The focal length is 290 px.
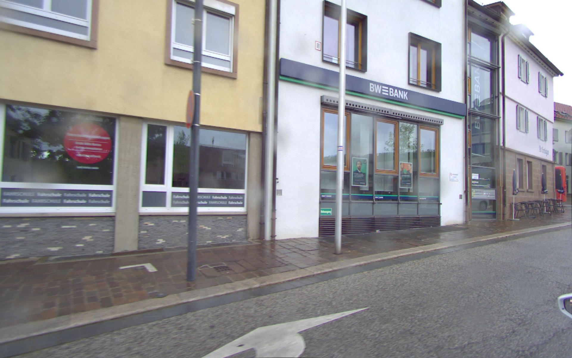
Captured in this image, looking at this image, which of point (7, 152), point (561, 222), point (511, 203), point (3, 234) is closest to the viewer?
point (3, 234)

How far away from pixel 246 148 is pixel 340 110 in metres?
2.82

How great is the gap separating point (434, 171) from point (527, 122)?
10.2 meters

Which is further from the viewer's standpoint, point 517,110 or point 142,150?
point 517,110

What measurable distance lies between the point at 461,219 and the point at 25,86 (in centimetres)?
1359

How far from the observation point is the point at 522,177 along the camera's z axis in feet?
51.3

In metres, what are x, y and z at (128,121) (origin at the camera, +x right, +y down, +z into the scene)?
(-3.58, -1.28, 6.60)

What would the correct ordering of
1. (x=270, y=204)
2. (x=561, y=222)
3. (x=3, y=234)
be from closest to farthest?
(x=3, y=234)
(x=270, y=204)
(x=561, y=222)

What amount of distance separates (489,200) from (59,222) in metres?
16.3

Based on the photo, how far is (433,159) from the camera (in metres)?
10.9

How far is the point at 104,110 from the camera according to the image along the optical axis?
635 centimetres

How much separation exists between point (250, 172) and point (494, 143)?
479 inches

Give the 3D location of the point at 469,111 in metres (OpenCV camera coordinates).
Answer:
(8.00, -2.94, 12.96)

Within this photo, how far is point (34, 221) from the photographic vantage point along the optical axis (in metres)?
5.84

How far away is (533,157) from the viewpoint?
16791 millimetres

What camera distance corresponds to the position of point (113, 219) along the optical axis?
6.43m

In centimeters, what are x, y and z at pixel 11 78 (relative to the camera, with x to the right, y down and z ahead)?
(-529, -187, 560)

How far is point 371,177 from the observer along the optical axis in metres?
9.51

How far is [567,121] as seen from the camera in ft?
139

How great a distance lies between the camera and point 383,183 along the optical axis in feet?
33.7

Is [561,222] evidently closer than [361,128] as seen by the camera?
No

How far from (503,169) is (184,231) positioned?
14.7 m
